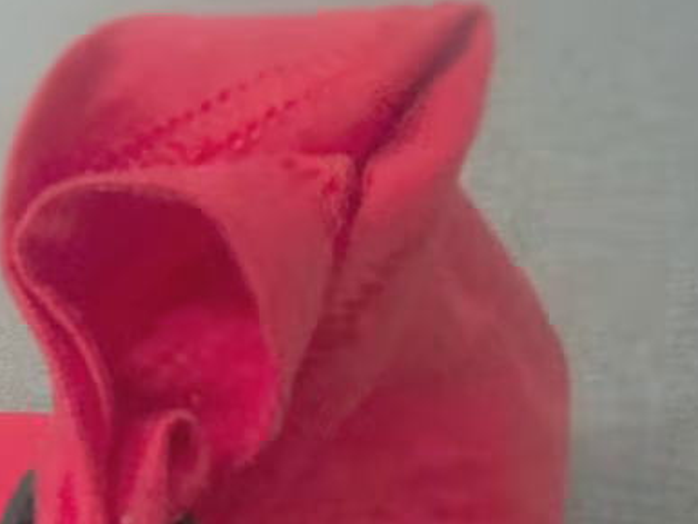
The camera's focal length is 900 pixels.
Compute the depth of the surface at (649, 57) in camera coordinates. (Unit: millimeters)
292 mm
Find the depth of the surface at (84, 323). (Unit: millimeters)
87 mm
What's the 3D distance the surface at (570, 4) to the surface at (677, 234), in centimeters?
11.4 cm
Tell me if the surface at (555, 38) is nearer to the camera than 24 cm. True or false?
false
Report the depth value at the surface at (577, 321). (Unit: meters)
0.238 m
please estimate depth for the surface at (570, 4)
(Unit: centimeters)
32.9 cm
